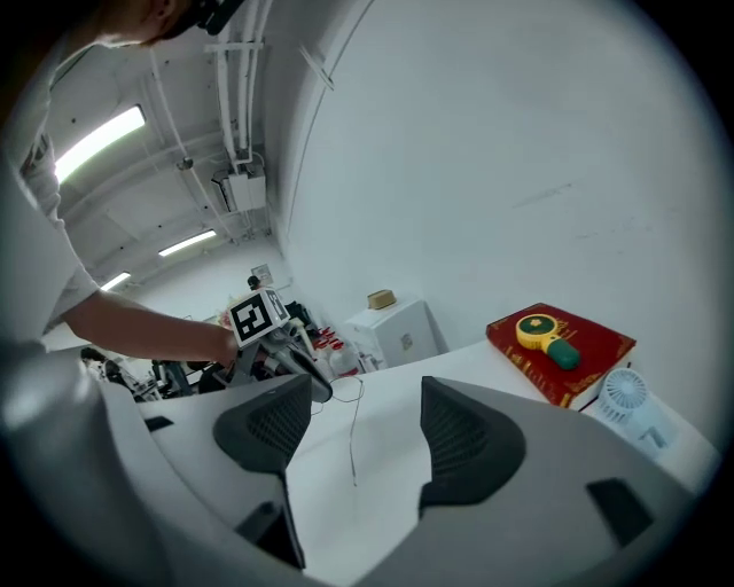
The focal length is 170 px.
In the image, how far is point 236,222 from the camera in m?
3.04

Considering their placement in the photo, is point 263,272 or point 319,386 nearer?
point 319,386

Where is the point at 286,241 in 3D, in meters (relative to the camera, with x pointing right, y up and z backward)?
(-1.519, 0.962, -3.012)

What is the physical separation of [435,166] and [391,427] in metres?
0.71

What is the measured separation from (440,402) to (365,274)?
1.07 metres

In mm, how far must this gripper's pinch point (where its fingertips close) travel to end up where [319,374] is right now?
193

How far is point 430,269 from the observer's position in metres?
0.67

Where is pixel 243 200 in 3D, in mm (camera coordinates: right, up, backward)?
(-1953, 1467, -2215)

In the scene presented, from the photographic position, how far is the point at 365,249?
3.332ft

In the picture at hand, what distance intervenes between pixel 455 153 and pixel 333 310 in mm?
1887

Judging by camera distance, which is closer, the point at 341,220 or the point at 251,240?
the point at 341,220

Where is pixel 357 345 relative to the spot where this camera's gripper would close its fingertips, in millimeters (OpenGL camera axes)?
(-42, -212, -735)

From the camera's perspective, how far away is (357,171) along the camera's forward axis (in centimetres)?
79.1

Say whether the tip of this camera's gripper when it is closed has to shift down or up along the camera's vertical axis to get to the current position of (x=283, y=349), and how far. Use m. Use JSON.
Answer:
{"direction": "down", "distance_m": 0.034}

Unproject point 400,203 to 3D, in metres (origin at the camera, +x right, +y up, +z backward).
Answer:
(0.138, 0.367, -0.661)

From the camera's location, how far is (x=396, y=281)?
0.89 meters

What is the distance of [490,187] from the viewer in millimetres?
371

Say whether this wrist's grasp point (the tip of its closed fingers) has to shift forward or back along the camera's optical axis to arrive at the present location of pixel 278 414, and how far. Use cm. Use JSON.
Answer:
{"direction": "back", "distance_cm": 4.4}

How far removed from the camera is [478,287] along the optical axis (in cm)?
52.1

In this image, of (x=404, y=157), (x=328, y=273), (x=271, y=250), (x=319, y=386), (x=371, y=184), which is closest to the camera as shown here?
(x=319, y=386)

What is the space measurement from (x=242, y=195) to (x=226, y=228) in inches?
48.60

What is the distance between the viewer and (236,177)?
171.7cm

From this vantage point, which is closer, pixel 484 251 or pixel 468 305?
pixel 484 251

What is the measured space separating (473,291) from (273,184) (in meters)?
3.26

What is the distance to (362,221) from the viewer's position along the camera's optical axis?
3.033ft

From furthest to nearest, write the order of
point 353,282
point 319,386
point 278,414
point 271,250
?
1. point 271,250
2. point 353,282
3. point 319,386
4. point 278,414

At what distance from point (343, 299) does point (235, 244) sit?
378.1 centimetres
